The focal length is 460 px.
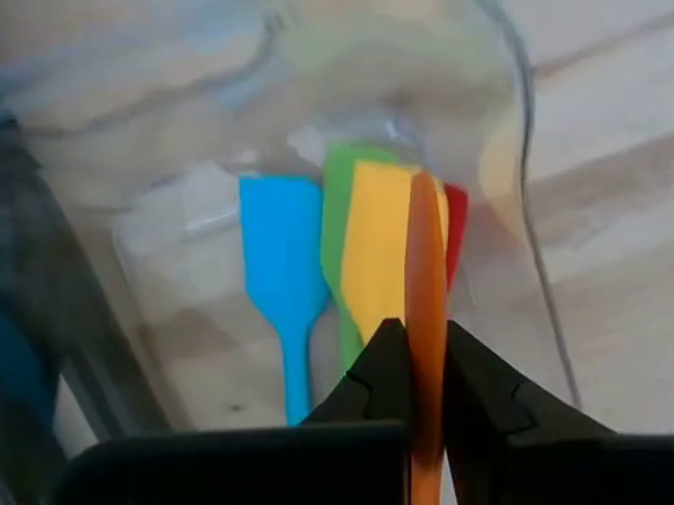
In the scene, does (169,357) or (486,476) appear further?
(169,357)

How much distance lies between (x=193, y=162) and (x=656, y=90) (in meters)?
0.202

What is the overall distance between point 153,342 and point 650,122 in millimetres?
247

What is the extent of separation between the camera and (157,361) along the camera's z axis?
0.749ft

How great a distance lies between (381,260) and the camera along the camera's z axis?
0.567 ft

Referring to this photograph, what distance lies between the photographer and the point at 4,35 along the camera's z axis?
0.689ft

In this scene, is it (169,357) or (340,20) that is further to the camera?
(169,357)

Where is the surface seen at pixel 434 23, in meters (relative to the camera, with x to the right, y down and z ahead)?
(0.041, -0.095, 0.186)

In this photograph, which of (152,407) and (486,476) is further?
(152,407)

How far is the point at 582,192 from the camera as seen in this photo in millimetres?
190

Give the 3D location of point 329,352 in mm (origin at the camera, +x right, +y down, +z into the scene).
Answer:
(-3, 46, 209)

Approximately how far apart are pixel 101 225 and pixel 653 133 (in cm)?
24.9

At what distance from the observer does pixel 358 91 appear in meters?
0.195

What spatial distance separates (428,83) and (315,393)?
148mm

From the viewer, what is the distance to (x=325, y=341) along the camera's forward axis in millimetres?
208

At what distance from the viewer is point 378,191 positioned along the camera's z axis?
17.1 centimetres

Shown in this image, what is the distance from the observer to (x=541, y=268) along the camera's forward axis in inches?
7.78

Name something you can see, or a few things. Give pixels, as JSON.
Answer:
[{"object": "orange utensil", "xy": [424, 267]}, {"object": "clear tray", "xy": [523, 126]}]
